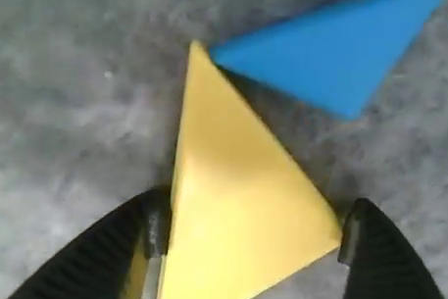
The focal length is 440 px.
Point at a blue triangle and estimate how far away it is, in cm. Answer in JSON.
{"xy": [338, 44], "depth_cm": 8.8}
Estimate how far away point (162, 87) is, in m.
0.100
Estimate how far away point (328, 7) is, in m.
0.089
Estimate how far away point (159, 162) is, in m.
0.111
